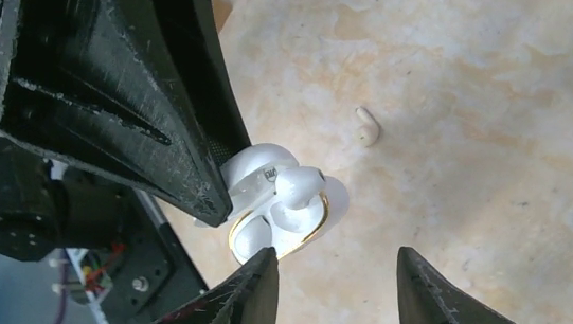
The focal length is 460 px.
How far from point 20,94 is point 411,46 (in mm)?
250

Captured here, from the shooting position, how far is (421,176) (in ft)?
1.003

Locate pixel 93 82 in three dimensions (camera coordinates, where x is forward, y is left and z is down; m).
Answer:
(0.162, 0.062, -0.026)

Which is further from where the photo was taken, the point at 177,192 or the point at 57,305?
the point at 57,305

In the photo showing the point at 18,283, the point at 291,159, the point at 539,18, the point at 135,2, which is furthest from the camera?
the point at 18,283

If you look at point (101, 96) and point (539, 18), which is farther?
point (539, 18)

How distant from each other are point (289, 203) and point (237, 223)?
0.031 m

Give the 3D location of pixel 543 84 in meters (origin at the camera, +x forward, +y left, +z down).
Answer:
(0.268, -0.159, -0.049)

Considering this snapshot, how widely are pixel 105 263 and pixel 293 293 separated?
0.215 meters

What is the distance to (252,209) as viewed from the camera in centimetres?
18.3

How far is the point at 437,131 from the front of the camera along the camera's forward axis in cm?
30.4

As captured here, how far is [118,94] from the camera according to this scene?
0.531 feet

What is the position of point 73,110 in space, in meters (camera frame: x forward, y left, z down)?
(0.168, 0.072, -0.017)

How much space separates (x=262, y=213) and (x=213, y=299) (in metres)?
0.084

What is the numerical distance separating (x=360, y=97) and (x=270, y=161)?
19.4 centimetres

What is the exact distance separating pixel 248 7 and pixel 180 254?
0.758 feet

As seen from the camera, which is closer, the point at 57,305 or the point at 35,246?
the point at 35,246

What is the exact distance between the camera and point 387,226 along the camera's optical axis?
1.032ft

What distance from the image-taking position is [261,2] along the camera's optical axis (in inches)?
16.67

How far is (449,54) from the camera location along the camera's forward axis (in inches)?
12.16

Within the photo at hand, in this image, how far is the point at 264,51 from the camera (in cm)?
41.1

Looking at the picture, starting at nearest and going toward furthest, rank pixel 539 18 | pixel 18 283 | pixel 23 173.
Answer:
pixel 539 18 < pixel 23 173 < pixel 18 283

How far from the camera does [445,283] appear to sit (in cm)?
10.5
